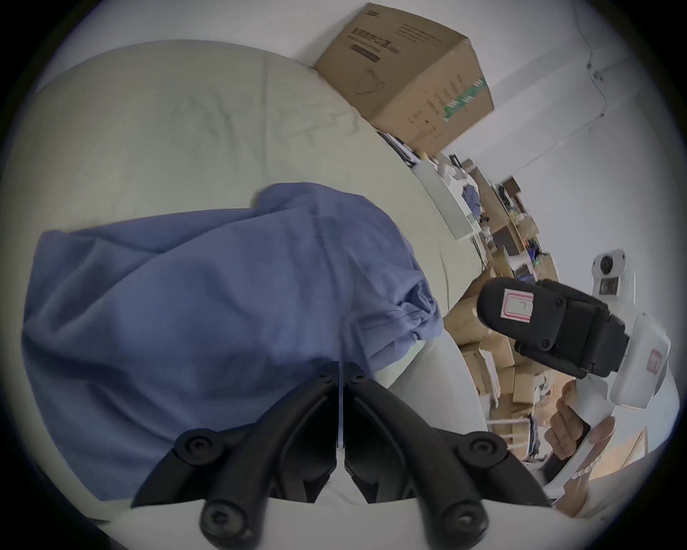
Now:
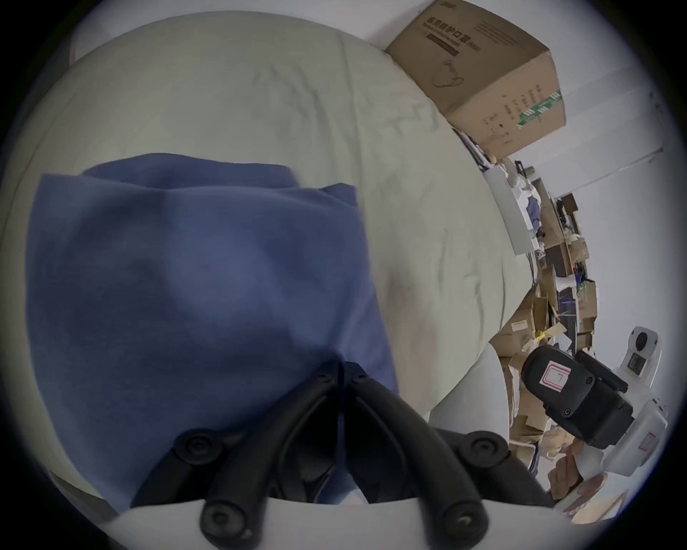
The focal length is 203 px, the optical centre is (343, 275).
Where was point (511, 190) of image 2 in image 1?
[441, 180]
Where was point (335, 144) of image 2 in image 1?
[242, 159]
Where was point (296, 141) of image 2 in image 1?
[205, 161]
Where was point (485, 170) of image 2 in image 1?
[413, 165]
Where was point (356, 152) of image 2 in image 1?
[264, 163]
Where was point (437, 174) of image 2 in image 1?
[354, 173]
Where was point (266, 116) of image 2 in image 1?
[181, 143]
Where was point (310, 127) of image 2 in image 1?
[220, 147]
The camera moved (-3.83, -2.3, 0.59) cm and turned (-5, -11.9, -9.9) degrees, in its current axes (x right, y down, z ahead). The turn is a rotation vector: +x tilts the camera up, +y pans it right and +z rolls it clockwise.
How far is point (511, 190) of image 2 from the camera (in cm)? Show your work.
Match in image 1: (441, 180)
Lens distortion: too large to triangulate
Depth by eye ≈ 42.4 cm
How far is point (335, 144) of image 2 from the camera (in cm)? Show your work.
Match in image 1: (242, 159)
Lens distortion: too large to triangulate
Depth by eye ≈ 17.6 cm
